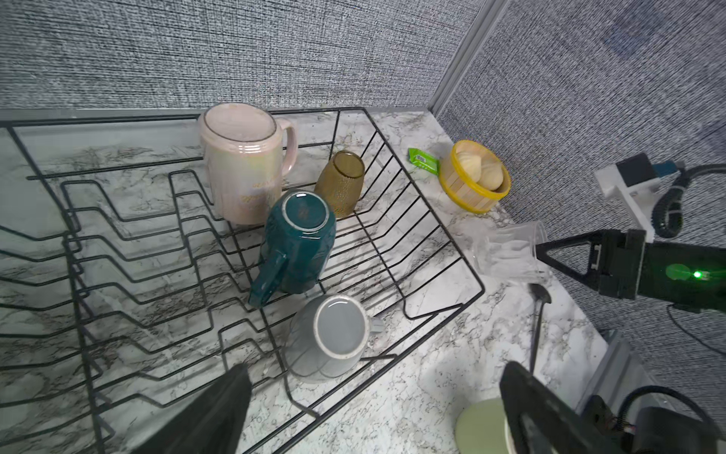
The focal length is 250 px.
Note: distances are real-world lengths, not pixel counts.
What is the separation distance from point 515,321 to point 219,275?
49.4 centimetres

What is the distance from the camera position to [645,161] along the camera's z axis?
26.0 centimetres

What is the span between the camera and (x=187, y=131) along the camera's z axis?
0.402 metres

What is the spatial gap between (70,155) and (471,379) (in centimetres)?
61.5

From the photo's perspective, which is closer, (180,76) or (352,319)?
(352,319)

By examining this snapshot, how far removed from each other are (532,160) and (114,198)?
0.779m

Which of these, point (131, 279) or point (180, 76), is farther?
point (180, 76)

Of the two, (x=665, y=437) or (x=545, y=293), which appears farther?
(x=545, y=293)

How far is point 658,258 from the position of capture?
0.780 feet

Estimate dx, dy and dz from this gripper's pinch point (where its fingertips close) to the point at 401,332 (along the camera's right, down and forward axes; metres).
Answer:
(0.044, 0.090, 0.279)

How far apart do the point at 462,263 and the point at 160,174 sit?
507mm

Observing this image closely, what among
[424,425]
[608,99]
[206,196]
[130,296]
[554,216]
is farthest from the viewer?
[554,216]

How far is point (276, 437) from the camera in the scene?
0.876 ft

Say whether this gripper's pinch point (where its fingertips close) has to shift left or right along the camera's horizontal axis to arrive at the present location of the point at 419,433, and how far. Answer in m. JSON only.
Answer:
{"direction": "right", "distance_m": 0.061}

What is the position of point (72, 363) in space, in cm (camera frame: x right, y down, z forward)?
(-28.1, 11.5, 23.8)

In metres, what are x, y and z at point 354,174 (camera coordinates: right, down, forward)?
(-0.023, -0.075, 0.359)

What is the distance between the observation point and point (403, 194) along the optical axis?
1.708 ft

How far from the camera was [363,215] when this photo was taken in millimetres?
453

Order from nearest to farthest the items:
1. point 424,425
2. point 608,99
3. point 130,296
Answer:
1. point 130,296
2. point 424,425
3. point 608,99

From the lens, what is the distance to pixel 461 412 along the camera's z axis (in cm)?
35.1

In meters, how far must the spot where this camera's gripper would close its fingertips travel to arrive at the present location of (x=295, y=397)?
0.248

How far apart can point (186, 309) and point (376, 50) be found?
1.872 feet

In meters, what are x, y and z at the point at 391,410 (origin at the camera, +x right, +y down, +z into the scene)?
(0.026, 0.212, 0.320)

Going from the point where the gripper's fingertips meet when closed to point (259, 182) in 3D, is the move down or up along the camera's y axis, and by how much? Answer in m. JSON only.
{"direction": "up", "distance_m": 0.103}

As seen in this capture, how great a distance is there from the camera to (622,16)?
44.9 centimetres

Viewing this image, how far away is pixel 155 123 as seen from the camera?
388mm

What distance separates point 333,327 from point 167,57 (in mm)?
464
